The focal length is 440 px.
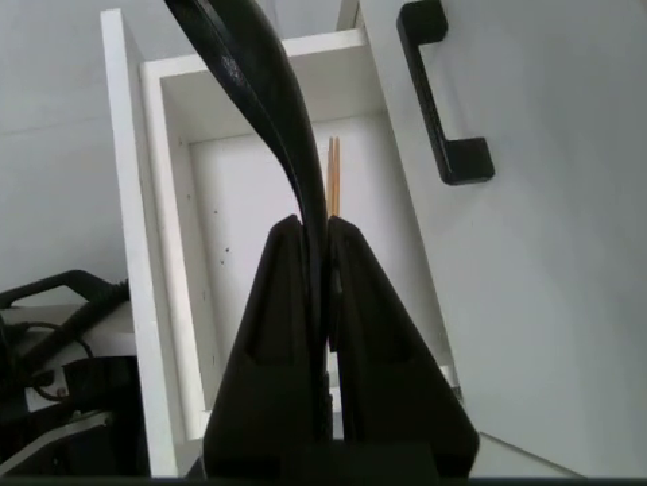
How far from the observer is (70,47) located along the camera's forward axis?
920mm

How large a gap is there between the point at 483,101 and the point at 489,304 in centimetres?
10.2

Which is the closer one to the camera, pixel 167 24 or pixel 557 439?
pixel 557 439

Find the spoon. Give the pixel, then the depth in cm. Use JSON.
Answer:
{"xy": [245, 81], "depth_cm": 10.5}

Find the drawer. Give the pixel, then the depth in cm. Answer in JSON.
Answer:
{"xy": [124, 203], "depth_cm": 31.4}

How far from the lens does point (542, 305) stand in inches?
7.51

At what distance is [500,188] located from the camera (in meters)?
0.205

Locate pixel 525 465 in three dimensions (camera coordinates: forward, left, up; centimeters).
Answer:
(23.1, -10.2, -11.3)

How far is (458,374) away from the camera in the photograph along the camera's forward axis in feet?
0.963

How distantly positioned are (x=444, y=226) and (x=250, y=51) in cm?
19.9

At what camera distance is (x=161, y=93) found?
376 millimetres

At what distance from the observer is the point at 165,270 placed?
34.0 cm

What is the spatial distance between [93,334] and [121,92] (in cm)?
37.5

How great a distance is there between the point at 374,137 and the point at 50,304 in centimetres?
51.9

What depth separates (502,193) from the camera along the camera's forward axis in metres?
0.206

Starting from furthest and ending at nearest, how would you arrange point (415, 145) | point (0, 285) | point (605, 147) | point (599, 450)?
point (0, 285)
point (415, 145)
point (599, 450)
point (605, 147)

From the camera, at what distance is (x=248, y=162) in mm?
499

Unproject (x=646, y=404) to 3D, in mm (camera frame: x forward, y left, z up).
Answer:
(146, -101, -51)

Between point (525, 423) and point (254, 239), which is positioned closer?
point (525, 423)
